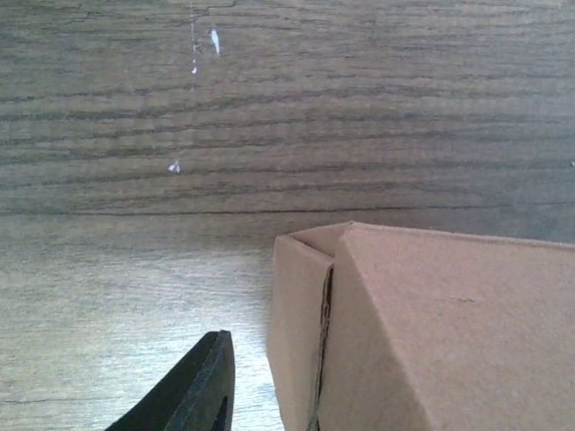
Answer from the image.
Straight-line distance, the surface at (478, 89) to the surface at (55, 64): 0.210 metres.
Straight-line distance, the surface at (247, 22) to the surface at (251, 153): 0.064 metres.
Straight-line distance, the surface at (146, 9) to the surface at (238, 404): 0.195 metres.
The surface at (251, 153) is at a depth of 0.191 metres.
Seen from the camera, the surface at (277, 413) lies at a depth of 0.196 metres.
